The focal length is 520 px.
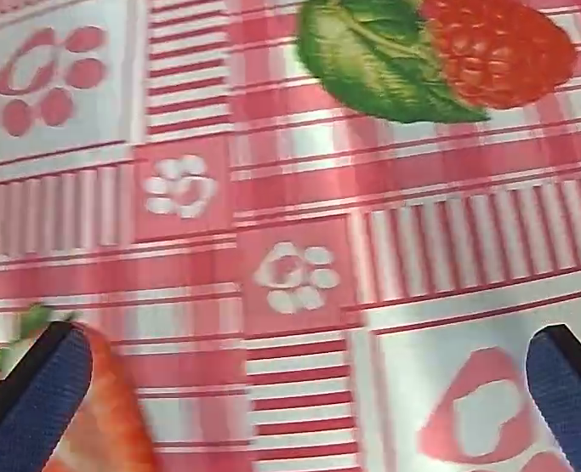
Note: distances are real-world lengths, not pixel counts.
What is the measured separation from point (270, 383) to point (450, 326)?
45 millimetres

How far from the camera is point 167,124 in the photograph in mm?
144

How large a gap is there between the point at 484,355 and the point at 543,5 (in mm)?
106

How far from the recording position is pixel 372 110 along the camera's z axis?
13.6cm

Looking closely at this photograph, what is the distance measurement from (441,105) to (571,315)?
0.213 feet

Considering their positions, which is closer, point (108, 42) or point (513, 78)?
point (513, 78)

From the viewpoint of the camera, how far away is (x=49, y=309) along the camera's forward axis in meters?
0.135

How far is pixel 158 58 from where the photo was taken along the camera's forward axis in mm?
150

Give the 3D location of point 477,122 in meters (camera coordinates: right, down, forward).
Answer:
(0.050, -0.029, 0.131)

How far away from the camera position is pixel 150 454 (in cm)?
12.2

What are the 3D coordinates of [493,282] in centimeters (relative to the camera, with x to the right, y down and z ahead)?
(4.9, 1.2, 12.1)

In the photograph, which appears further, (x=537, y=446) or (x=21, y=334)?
(x=21, y=334)

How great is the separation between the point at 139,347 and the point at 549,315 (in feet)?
0.336

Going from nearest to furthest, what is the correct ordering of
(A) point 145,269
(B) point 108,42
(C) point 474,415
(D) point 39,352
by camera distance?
1. (D) point 39,352
2. (C) point 474,415
3. (A) point 145,269
4. (B) point 108,42

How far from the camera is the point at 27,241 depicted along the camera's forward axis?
14.1cm

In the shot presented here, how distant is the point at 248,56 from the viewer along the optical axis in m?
0.146

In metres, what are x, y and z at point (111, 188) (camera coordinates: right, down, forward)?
(-0.051, -0.013, 0.141)

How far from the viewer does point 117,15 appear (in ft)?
0.517

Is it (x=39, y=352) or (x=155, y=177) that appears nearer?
(x=39, y=352)

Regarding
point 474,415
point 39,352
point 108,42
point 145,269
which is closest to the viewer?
point 39,352

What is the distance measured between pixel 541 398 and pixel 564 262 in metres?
0.037

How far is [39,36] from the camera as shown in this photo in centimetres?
16.1

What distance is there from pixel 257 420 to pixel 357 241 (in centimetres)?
5.0
